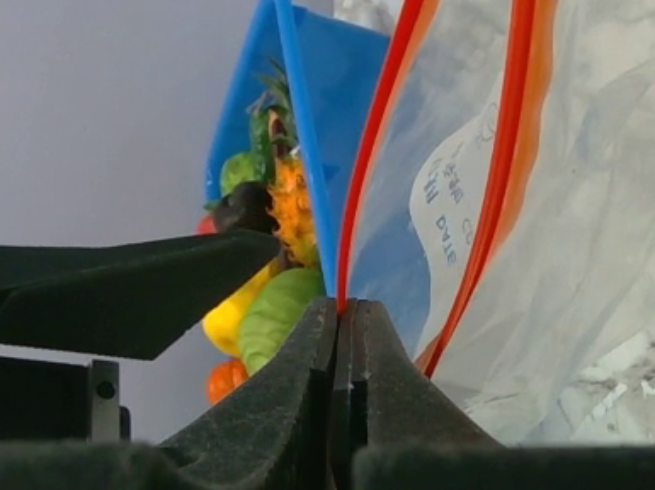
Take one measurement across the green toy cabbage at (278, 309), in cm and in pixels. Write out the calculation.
Actual size ~ 8.1 cm
Opposite edges: (240, 357), (310, 270)
Apparent size = sqrt((310 - 240)**2 + (357 - 270)**2) = 112 px
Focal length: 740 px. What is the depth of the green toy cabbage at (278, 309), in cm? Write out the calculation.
Depth = focal length * actual size / apparent size = 740 * 8.1 / 112 = 53.5 cm
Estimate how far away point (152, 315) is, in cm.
20.0
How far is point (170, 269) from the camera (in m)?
0.185
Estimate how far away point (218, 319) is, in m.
0.618
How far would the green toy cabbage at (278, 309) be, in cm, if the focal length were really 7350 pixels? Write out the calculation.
Depth = focal length * actual size / apparent size = 7350 * 8.1 / 112 = 531.6 cm
